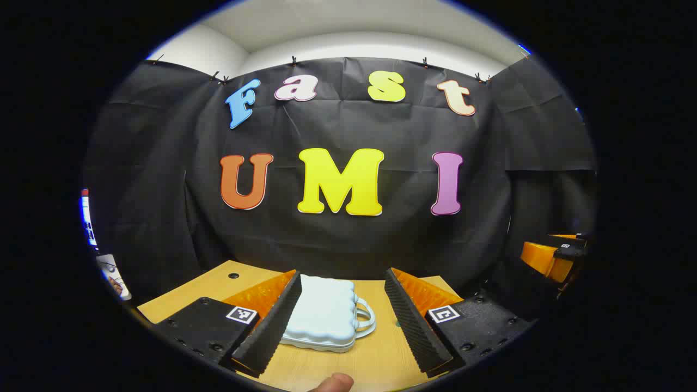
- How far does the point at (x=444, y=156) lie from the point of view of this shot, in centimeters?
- 59.9 centimeters
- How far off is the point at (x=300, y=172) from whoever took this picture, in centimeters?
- 66.2 centimeters
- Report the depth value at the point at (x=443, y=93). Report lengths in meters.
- 0.577 meters
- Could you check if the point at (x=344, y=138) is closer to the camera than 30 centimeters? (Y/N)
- N
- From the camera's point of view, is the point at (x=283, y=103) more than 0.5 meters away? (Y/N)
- Y
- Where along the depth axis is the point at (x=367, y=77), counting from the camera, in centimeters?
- 62.2 centimeters
